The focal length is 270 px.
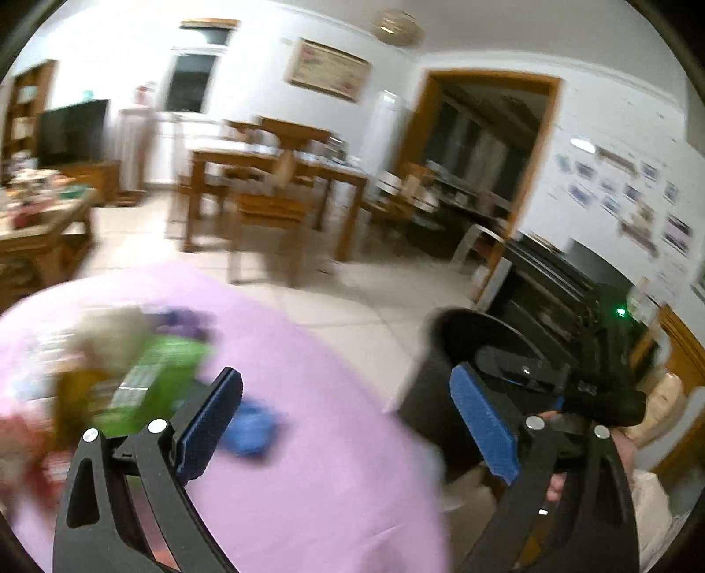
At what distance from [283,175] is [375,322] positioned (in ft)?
3.561

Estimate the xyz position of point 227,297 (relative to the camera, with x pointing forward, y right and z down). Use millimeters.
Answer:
(346, -162, 1)

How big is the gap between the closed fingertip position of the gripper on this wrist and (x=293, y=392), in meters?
0.138

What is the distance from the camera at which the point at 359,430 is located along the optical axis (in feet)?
0.754

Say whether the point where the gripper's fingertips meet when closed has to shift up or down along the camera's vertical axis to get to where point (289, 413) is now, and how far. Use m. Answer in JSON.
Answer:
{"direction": "down", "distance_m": 0.069}

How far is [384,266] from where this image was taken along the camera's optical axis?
8.630 feet

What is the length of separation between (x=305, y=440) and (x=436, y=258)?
348.2 cm

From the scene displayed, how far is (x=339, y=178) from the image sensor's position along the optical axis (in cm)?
193.5

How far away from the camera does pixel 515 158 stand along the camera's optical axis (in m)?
4.111

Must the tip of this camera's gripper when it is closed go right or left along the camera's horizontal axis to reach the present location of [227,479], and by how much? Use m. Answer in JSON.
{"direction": "left", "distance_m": 0.088}

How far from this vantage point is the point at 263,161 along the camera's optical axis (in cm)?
147.1

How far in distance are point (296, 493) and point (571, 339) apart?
1.628 meters

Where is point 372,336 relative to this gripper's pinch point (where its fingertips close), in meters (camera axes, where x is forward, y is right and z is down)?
(1.540, 0.156, 0.210)

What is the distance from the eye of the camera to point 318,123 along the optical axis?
122.81 inches

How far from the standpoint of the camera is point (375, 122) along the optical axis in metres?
3.133

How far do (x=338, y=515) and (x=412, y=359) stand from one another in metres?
1.501

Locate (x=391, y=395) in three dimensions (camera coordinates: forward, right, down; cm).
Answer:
(129.4, 21.8, 49.3)

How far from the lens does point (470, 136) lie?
161.06 inches

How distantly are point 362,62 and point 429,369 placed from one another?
4102 millimetres

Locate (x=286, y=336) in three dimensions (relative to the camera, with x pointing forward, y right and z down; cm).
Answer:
(31.2, -7.1, 4.6)

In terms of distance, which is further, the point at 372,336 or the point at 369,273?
the point at 369,273

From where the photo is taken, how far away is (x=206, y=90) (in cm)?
228.9

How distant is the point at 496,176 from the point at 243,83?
483.9 centimetres

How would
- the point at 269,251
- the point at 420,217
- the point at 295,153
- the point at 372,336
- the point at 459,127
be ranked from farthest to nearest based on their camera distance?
the point at 459,127 → the point at 420,217 → the point at 269,251 → the point at 372,336 → the point at 295,153

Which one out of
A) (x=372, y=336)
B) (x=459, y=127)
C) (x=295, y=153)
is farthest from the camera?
(x=459, y=127)

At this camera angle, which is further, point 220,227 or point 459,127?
point 459,127

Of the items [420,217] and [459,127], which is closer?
[420,217]
